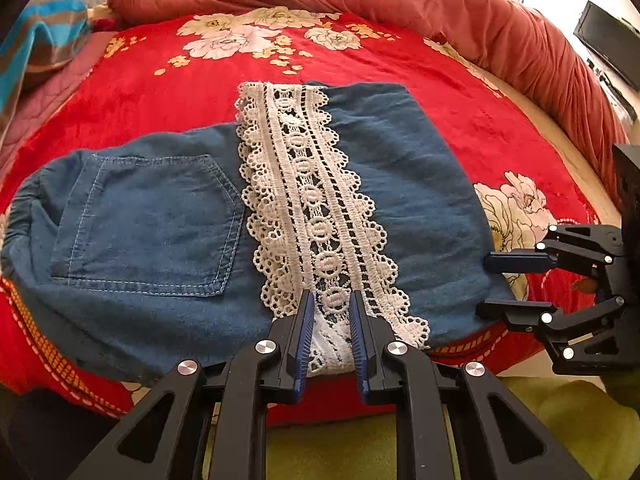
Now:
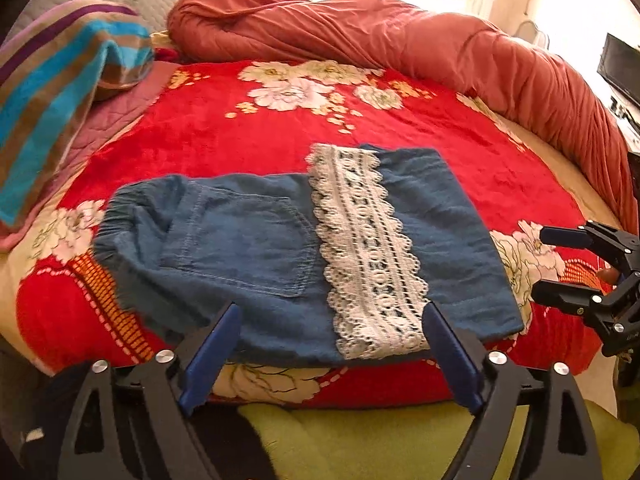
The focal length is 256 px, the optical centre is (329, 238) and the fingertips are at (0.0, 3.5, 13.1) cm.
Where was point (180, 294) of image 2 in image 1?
[71, 314]
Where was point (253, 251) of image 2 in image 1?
[163, 233]
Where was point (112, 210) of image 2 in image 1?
[15, 211]
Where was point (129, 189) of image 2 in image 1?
[30, 180]
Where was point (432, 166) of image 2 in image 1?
[400, 104]
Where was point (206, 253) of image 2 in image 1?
[102, 248]
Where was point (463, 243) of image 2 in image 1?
[442, 203]
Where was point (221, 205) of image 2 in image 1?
[125, 178]
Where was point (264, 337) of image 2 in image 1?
[176, 358]
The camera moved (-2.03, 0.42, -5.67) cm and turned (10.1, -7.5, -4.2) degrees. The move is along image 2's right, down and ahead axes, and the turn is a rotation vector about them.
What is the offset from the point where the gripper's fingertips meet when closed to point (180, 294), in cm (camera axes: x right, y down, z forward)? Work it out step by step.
Match in image 1: (71, 314)
Lens distortion: too large to triangulate
Depth ~ 12.8 cm
Right of the camera ~ -8.6 cm
Down from the camera ~ 3.2 cm
Offset = (right, down, depth) - fingertips = (-8.6, 3.2, 12.8) - (0.0, 3.5, 13.1) = (-8.6, -0.3, -0.3) cm
If I closed now, would that point be between the fingertips? no
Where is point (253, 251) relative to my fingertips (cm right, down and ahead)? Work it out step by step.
Match in image 1: (163, 233)
Lens distortion: too large to triangulate
Depth ~ 18.8 cm
Right of the camera = (x - centre x) * depth / focal length = (253 - 329) * 18.8 / 256 = -5.6 cm
Down from the camera = (y - centre y) * depth / focal length = (251 - 238) * 18.8 / 256 = 1.0 cm
Offset = (right, down, depth) - fingertips = (-5.6, 1.0, 18.8) - (0.0, 3.5, 13.1) = (-5.6, -2.5, 5.7) cm
If I closed now, would that point be between the fingertips? no
